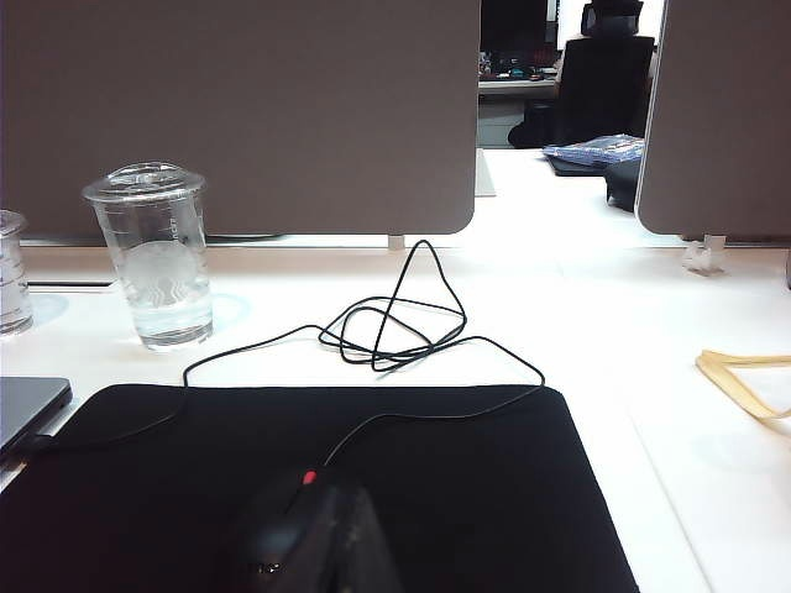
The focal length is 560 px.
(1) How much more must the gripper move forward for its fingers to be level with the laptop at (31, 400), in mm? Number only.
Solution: 237
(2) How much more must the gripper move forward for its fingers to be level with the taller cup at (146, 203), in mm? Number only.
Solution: 349
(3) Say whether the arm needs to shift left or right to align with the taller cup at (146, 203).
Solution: left
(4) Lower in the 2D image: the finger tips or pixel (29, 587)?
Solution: pixel (29, 587)
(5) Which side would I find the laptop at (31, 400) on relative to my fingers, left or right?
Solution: left
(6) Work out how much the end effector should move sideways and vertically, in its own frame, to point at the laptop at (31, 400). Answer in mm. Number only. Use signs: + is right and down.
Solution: [-262, 194]
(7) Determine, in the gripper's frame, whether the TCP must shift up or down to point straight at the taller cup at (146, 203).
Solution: down
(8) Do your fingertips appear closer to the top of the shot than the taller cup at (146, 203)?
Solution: no
